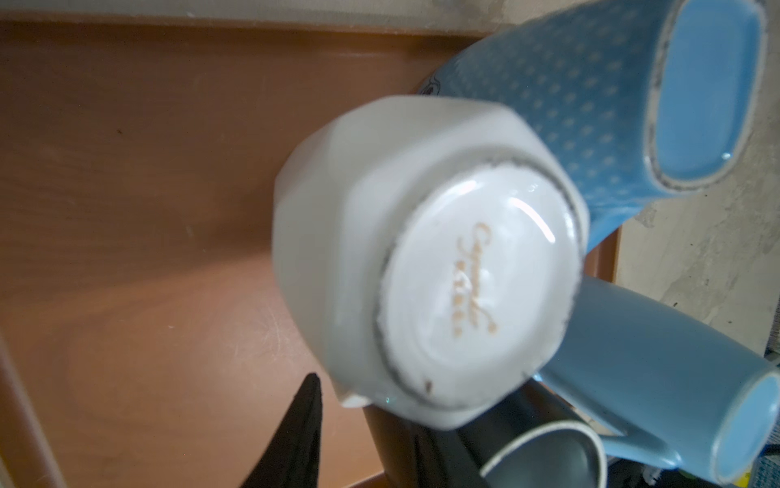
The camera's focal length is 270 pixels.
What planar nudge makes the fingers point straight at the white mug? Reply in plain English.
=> Jog 10 millimeters to the right and 71 millimeters up.
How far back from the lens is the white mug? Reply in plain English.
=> Approximately 44 millimeters.
